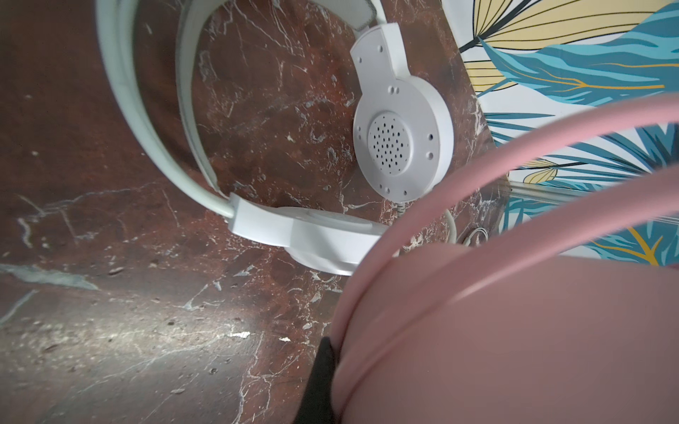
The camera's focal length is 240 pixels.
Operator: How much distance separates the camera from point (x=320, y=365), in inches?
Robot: 2.9 in
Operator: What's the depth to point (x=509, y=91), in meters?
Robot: 0.421 m
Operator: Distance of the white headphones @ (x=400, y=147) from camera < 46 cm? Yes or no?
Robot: Yes
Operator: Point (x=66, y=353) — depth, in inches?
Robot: 5.5 in
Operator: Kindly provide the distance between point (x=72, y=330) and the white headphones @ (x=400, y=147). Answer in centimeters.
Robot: 24.3 cm
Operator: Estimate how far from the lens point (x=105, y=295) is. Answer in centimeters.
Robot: 14.5 cm
